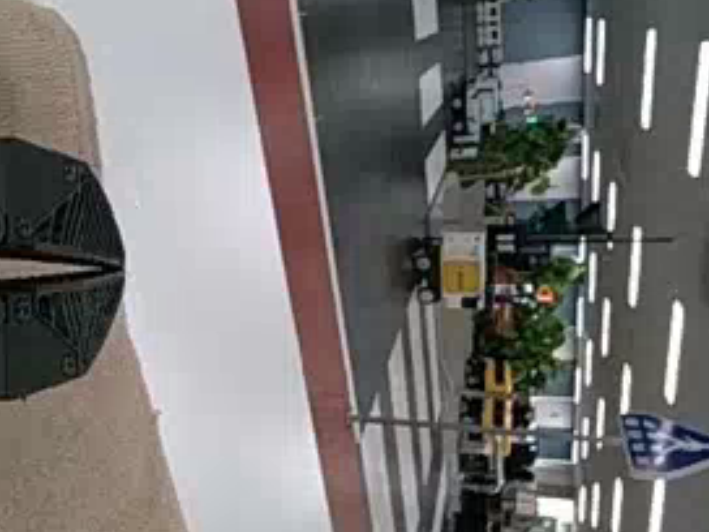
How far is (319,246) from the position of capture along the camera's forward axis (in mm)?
3274

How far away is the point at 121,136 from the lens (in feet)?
1.026

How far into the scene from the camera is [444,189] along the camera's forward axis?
805.2 cm

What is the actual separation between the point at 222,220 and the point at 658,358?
798.2 cm

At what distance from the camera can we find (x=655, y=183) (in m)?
7.450

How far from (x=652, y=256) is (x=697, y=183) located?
194.3 centimetres

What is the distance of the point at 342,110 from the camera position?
366.0 cm

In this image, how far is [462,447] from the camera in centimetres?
832.5

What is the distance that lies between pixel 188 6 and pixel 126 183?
147 millimetres

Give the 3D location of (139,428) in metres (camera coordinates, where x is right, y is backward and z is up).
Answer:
(-0.119, -0.302, -0.090)

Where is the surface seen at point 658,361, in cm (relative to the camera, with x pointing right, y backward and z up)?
(377.3, -730.0, -119.2)

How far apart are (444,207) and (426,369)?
241.2 centimetres

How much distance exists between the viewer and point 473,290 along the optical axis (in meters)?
5.683

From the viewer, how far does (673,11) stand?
6556mm

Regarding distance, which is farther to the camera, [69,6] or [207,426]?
[207,426]

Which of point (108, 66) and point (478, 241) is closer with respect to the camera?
point (108, 66)

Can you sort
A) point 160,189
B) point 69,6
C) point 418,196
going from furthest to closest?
point 418,196
point 160,189
point 69,6

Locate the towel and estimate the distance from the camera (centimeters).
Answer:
(6, 478), 22.1 centimeters
